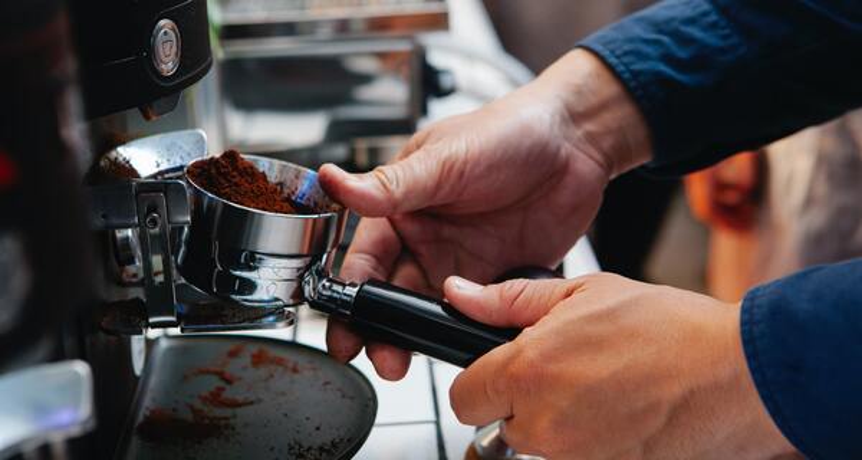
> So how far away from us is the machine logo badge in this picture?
The machine logo badge lies at roughly 0.636 m from the camera.
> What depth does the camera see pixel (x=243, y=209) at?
Pixel (x=243, y=209) lies at roughly 0.644 m from the camera.
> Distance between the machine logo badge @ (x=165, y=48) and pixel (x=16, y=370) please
The distance of the machine logo badge @ (x=165, y=48) from pixel (x=16, y=370) is about 0.198 m.
